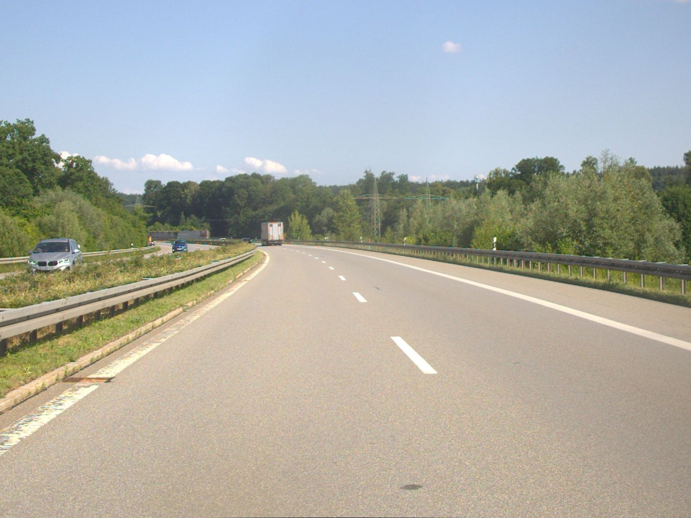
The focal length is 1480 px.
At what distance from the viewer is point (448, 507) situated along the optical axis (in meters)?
8.37

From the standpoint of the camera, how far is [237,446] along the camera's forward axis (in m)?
10.8

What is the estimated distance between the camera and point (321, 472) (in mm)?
9661

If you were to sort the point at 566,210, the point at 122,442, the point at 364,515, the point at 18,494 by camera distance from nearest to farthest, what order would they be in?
1. the point at 364,515
2. the point at 18,494
3. the point at 122,442
4. the point at 566,210

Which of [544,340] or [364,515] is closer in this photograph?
[364,515]

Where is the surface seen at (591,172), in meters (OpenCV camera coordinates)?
(12.87, -4.51, 77.63)

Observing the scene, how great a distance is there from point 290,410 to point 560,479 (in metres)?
4.17

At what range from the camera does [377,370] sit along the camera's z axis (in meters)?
16.8

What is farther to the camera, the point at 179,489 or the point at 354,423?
the point at 354,423

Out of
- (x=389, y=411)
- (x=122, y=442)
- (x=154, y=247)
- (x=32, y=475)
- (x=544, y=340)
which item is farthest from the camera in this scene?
(x=154, y=247)

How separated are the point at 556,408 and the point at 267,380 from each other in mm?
3811

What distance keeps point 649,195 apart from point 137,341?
188 ft

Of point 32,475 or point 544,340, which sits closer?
point 32,475

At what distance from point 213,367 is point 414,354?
2872mm

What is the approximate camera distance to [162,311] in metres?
28.6

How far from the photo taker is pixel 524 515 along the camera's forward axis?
8.11 meters

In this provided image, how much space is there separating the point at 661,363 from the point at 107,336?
26.2ft

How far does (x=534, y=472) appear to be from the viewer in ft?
31.7

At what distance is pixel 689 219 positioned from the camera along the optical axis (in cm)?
7537

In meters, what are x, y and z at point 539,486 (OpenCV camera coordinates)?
(1.19, 1.38, 9.09)

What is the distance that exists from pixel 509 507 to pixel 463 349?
11059 mm

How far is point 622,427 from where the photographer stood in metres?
11.9

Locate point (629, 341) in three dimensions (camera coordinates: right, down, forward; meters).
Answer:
(3.93, 1.13, 20.51)
